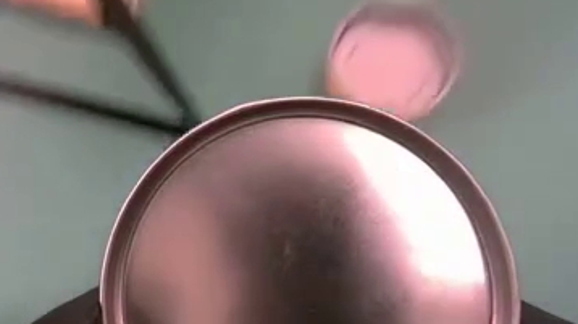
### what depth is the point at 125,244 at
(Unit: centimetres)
8.4cm.

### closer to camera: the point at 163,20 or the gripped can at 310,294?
The gripped can at 310,294.

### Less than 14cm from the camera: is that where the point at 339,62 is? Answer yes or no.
No.

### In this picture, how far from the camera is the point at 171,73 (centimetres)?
30.6cm.

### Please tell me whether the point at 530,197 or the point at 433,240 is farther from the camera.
The point at 530,197.

